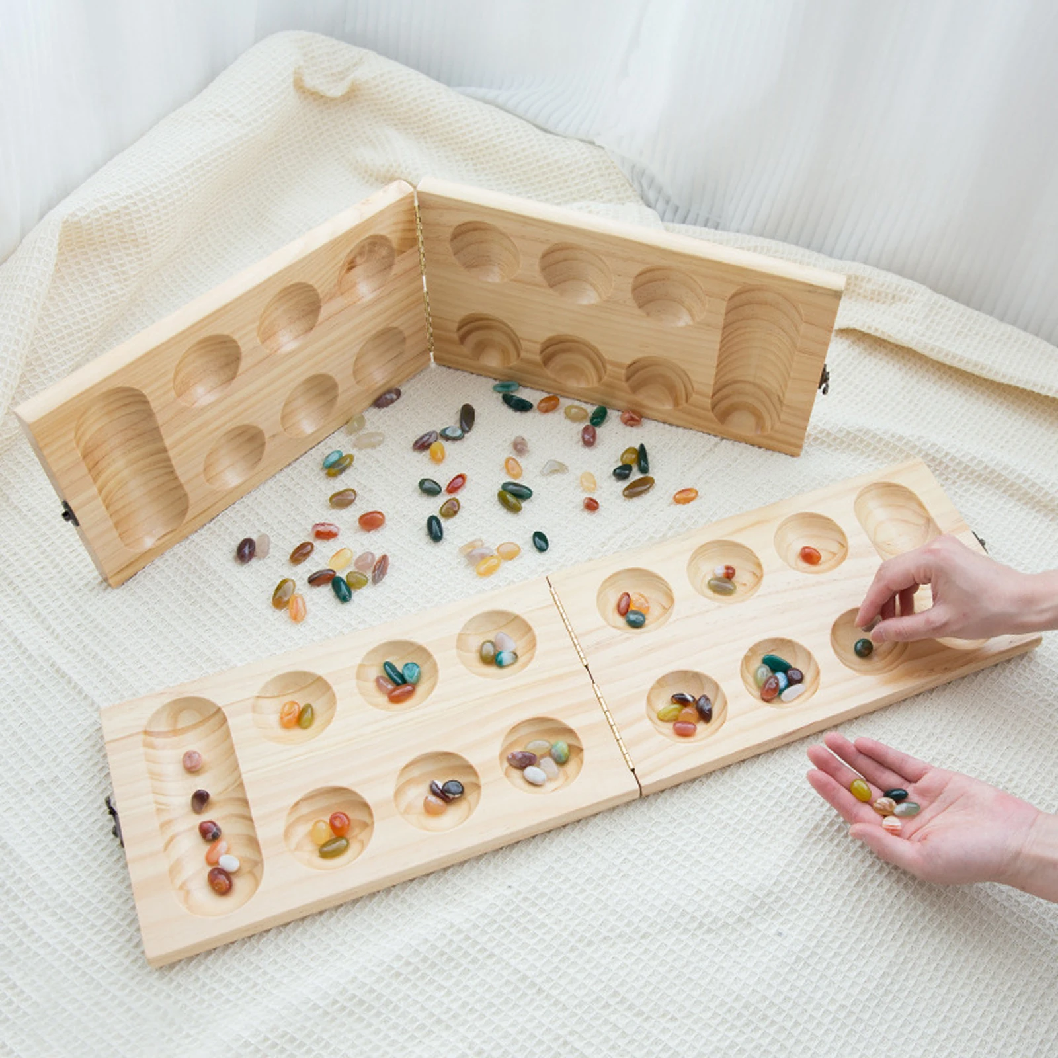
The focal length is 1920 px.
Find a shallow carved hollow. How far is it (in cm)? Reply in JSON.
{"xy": [221, 805], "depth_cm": 83.0}
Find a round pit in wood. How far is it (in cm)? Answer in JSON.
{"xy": [324, 812], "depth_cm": 82.9}
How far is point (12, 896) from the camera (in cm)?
81.1
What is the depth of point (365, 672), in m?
0.865
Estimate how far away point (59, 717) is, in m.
0.858
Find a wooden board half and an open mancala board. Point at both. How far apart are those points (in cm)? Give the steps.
Wooden board half: pixel (352, 768), depth ≈ 82.8 cm
Open mancala board: pixel (514, 710), depth ≈ 84.4 cm
Offset across the image ≈ 7.4 cm
Depth offset = 84.4 - 82.8 = 1.6 cm
Total distance = √(offset across the image² + depth offset²) = √(7.4² + 1.6²) = 7.6 cm
